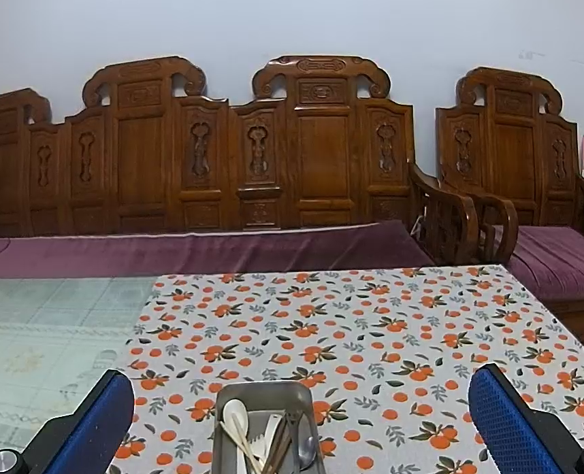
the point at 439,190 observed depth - 120.9 centimeters
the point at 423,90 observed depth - 155.3 centimeters
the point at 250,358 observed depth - 66.4 centimeters
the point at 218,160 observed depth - 155.7 centimeters
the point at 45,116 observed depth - 153.1 centimeters
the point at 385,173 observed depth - 156.5 centimeters
